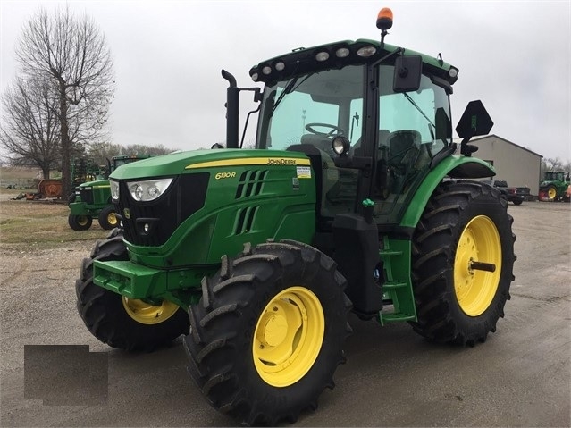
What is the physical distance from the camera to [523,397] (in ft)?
10.5

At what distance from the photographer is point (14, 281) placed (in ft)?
21.9

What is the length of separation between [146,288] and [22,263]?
6.21 metres

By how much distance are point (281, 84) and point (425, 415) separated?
9.23ft

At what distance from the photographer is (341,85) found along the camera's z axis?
3.84 m

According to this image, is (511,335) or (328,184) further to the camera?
(511,335)

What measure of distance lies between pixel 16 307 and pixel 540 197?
3656cm

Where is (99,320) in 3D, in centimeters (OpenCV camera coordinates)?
(-146, 84, 371)

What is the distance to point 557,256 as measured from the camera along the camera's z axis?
9.26m

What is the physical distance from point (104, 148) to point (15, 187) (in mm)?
16018

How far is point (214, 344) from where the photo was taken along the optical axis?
2.56 m

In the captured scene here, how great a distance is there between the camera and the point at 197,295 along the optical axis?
11.2 feet

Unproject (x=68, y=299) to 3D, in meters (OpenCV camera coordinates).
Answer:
(-2.61, 1.03, 5.66)

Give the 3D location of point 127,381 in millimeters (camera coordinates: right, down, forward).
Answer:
(-1149, 1220, 3422)

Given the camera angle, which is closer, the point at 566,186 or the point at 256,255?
the point at 256,255

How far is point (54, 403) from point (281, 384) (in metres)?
1.51

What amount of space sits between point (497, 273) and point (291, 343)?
98.4 inches

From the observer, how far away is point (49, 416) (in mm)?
2922

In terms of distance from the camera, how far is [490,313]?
4.36 meters

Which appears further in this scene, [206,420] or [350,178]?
[350,178]

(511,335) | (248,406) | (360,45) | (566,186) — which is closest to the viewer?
(248,406)

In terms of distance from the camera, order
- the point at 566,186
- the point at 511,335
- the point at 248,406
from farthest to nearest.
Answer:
the point at 566,186, the point at 511,335, the point at 248,406

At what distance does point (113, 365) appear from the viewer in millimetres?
3742
